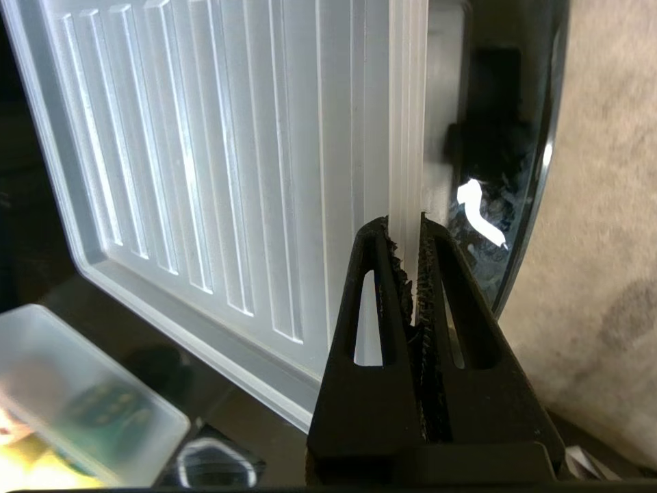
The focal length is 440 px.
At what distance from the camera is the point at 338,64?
15.9cm

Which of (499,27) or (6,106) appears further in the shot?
(6,106)

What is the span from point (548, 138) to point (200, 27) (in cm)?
16.7

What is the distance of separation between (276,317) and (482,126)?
13.5 cm

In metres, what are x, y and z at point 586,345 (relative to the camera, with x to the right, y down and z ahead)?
(0.401, 0.154, 0.658)

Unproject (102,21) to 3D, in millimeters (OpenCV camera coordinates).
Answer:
(-117, -117, 237)

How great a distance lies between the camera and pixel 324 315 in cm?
18.9

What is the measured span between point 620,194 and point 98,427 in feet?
2.09

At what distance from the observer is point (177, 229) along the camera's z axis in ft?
0.80

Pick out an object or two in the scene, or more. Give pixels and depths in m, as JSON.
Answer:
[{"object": "ribbed lid", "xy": [208, 164], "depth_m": 0.214}]

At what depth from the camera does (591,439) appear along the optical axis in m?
0.69

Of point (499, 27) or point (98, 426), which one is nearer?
point (499, 27)

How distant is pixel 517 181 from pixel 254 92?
133 mm

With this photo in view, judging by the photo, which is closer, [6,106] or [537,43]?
[537,43]

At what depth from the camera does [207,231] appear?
0.746 feet

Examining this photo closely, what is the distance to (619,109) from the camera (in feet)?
1.74

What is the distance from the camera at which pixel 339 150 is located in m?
0.17

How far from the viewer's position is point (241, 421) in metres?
0.34
